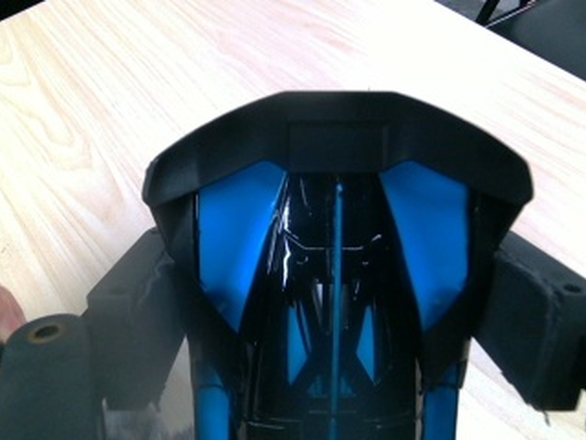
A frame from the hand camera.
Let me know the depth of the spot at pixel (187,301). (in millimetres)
71 mm
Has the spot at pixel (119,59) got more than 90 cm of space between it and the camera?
no
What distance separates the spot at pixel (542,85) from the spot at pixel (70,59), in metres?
0.414 m
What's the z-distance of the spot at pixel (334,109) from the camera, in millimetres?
64 mm
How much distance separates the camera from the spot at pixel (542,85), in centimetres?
32.3 cm
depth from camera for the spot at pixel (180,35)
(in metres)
0.374 m
